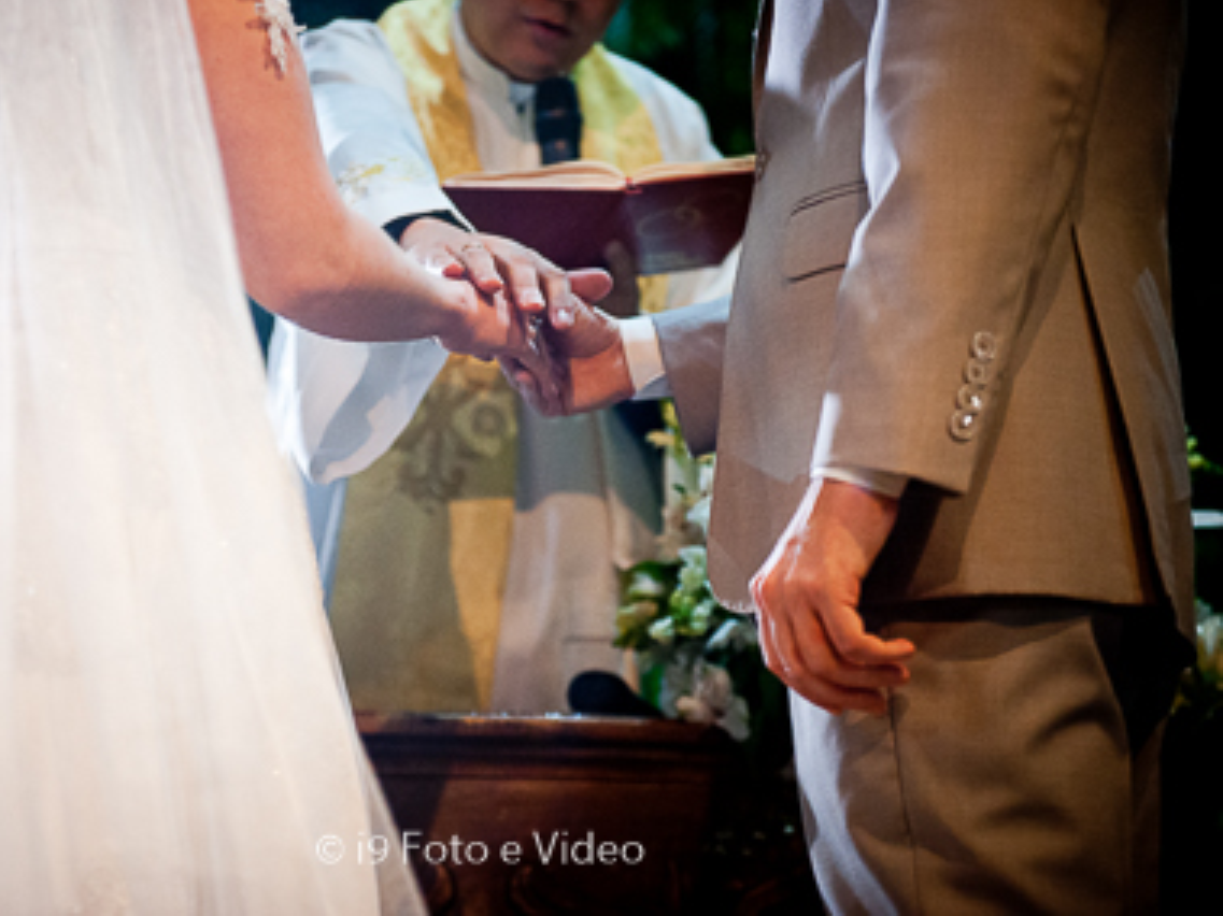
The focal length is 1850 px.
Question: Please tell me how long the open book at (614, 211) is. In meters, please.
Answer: 0.340 m.

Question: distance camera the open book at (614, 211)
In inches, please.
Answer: 82.6 in.

